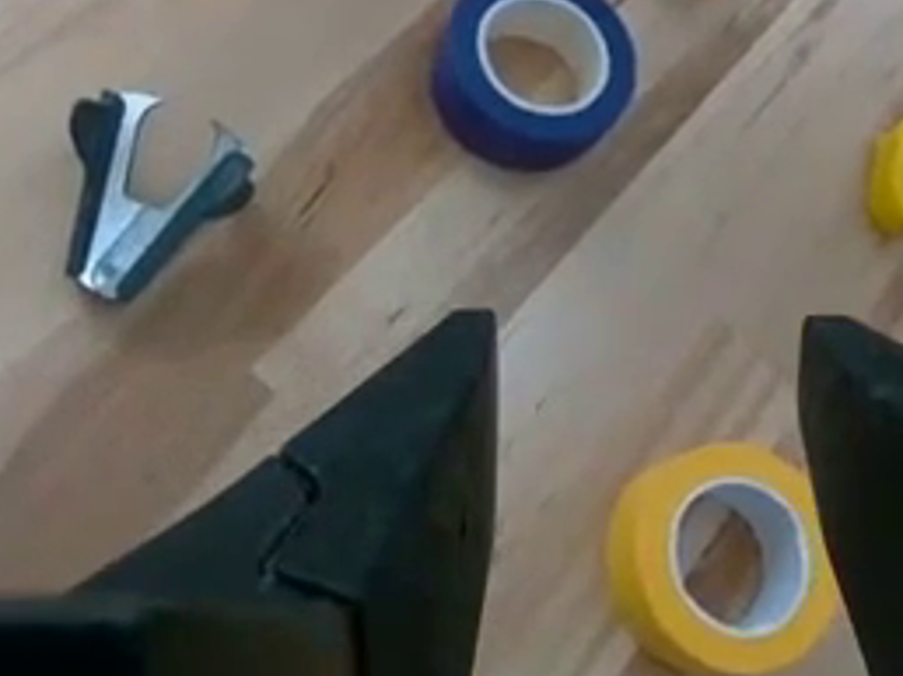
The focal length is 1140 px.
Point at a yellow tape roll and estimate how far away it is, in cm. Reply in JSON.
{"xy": [733, 474], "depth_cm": 32.9}
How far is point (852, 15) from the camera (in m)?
0.452
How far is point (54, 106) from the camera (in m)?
0.334
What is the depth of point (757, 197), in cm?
40.2
